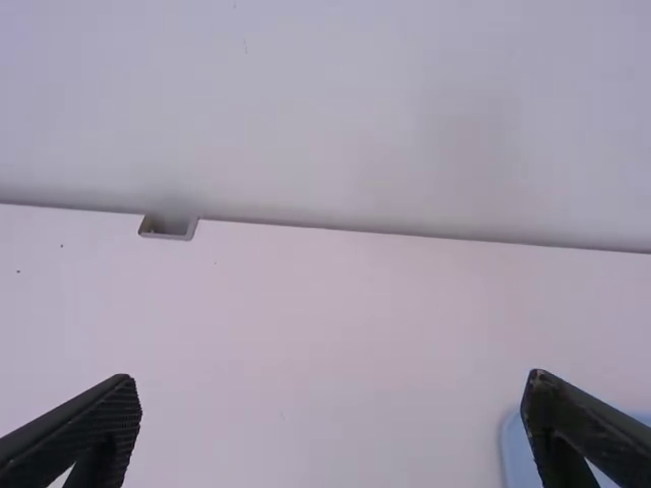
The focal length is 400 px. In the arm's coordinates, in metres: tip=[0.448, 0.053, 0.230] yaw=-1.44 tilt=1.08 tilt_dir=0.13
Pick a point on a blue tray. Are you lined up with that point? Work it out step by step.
Blue tray: at (521, 473)
Where the gripper would land if lowered straight down: below the image
Gap right in the image ≈ 0.154 m
Gap up in the image ≈ 0.013 m
Image right, in the arm's axes = (cos(yaw), sin(yaw)) = (cos(-1.44), sin(-1.44)) = (0.130, -0.991)
Image up, in the arm's axes = (-sin(yaw), cos(yaw)) = (0.991, 0.130)
Move = gap right * image right + gap up * image up = 0.154 * (0.130, -0.991) + 0.013 * (0.991, 0.130) = (0.033, -0.151) m
Target = tip + move = (0.448, 0.053) + (0.033, -0.151) = (0.481, -0.098) m
Length of the move = sqrt(0.033^2 + (-0.151)^2) = 0.155 m
Lined up (within 0.02 m)? 0.155 >= 0.02, so no
